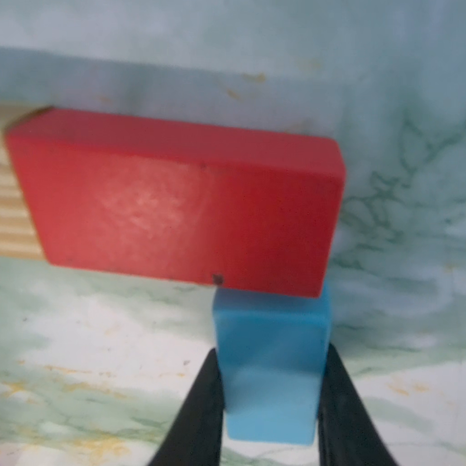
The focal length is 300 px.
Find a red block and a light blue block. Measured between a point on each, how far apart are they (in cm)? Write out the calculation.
Red block: pixel (184, 202), depth ≈ 5.9 cm
Light blue block: pixel (272, 330), depth ≈ 7.4 cm
Gap across the image ≈ 3.5 cm
Depth gap = 7.4 − 5.9 = 1.5 cm
Straight-line distance = √(gap across the image² + depth gap²) = √(3.5² + 1.5²) = 3.8 cm
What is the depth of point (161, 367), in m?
0.108
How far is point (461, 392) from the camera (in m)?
0.102
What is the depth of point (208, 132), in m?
0.061
